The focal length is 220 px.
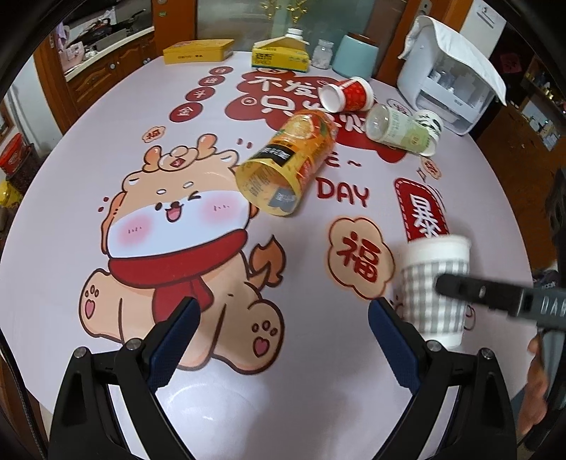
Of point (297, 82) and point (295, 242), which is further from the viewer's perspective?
point (297, 82)

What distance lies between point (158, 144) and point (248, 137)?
0.13 m

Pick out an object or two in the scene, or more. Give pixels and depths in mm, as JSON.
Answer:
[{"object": "fallen orange printed can", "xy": [287, 170], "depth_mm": 169}]

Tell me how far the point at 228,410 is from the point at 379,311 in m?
0.14

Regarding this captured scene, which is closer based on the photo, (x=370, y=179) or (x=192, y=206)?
(x=192, y=206)

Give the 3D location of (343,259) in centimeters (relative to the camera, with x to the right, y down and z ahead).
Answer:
(6.1, 1.9, 20.8)

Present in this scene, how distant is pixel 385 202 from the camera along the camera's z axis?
0.25 meters

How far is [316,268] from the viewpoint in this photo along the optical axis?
0.654 ft

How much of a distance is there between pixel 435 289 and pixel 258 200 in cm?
17.9

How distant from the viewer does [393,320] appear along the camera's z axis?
0.08 metres

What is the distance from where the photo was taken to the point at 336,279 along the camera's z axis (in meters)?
0.20

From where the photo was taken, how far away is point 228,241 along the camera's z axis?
0.20m

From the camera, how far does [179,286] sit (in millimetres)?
172

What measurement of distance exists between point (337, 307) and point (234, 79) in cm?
44.6

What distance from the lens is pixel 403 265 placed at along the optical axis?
0.538 ft

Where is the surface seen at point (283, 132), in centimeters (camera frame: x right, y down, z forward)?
(0.2, -10.6, 19.5)

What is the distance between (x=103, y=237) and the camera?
6.92 inches

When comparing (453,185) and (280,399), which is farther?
(453,185)
